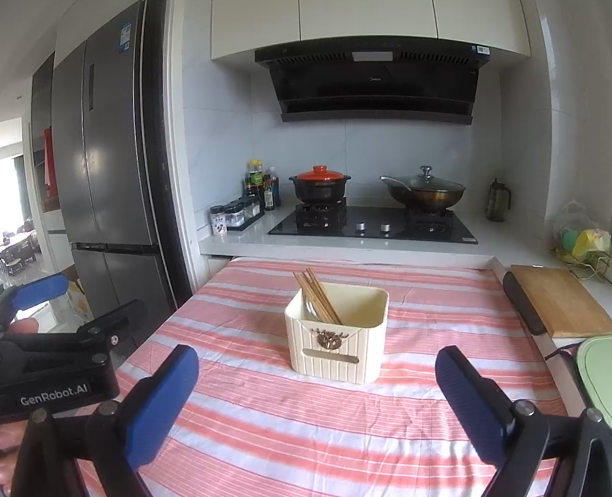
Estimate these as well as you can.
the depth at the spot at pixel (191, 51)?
0.818 meters

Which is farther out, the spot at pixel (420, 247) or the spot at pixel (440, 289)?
The spot at pixel (420, 247)

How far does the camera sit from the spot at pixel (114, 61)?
0.784 meters

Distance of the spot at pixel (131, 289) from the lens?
1.163 meters

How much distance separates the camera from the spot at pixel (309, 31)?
0.826 meters

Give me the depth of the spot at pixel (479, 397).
0.074 meters

